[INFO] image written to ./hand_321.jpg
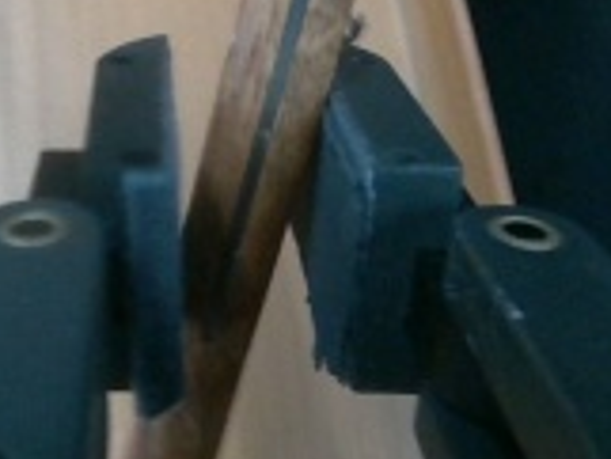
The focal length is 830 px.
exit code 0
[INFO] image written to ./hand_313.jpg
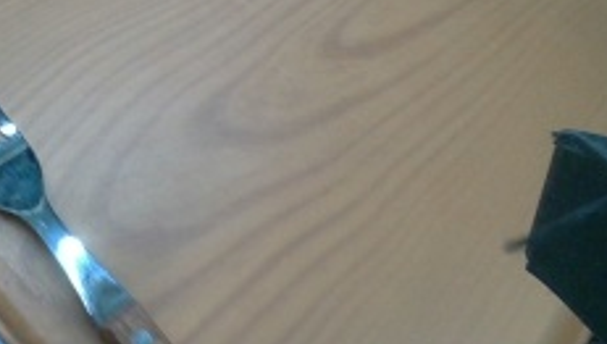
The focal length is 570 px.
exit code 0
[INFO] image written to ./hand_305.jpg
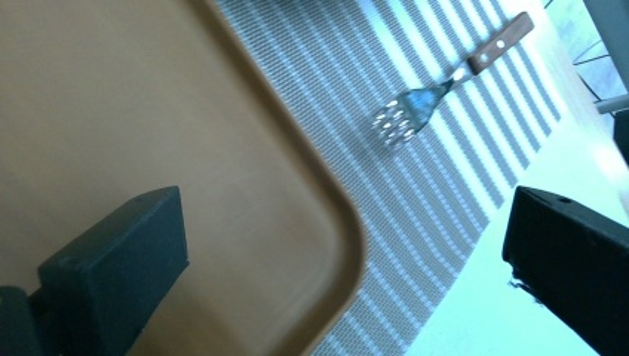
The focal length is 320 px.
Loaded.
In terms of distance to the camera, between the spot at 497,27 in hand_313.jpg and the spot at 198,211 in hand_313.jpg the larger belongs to the spot at 497,27 in hand_313.jpg.
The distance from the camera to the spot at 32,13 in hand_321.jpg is 0.157 metres.
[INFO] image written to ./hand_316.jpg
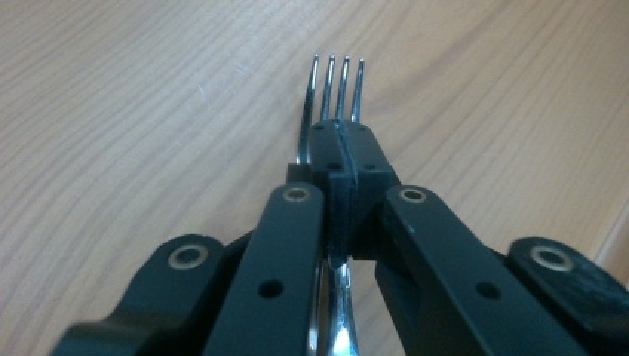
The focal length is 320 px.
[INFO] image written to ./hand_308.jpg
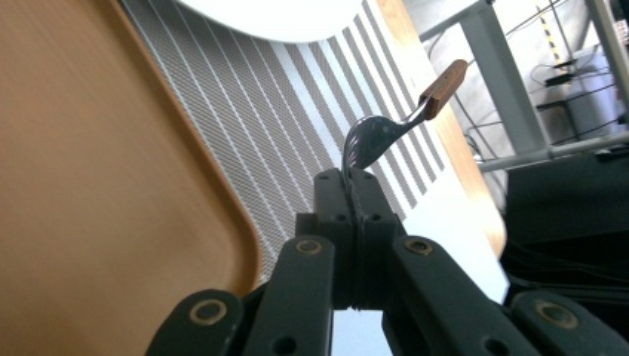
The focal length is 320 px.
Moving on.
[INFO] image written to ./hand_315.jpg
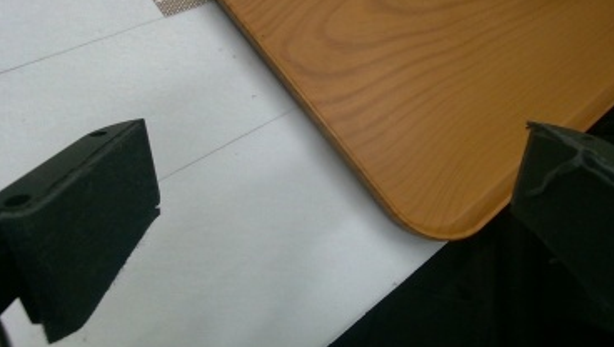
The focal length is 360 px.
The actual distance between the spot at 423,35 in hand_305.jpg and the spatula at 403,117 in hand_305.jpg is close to 0.058 metres.
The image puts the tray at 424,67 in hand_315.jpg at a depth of 0.229 metres.
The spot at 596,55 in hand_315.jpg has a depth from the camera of 0.264 metres.
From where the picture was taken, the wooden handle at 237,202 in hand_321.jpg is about 0.090 metres away.
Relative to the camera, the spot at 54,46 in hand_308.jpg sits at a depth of 0.129 metres.
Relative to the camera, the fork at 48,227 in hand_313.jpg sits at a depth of 0.159 metres.
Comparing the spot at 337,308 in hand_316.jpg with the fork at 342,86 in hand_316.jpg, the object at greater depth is the fork at 342,86 in hand_316.jpg.
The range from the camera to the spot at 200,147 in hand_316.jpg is 0.111 metres.
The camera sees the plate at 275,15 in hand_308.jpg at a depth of 0.181 metres.
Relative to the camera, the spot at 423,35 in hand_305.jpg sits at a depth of 0.197 metres.
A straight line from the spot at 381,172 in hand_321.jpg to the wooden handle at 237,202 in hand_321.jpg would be 0.019 metres long.
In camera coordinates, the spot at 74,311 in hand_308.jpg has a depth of 0.120 metres.
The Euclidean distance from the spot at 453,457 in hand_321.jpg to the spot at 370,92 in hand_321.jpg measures 0.039 metres.
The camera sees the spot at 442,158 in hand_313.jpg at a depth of 0.245 metres.
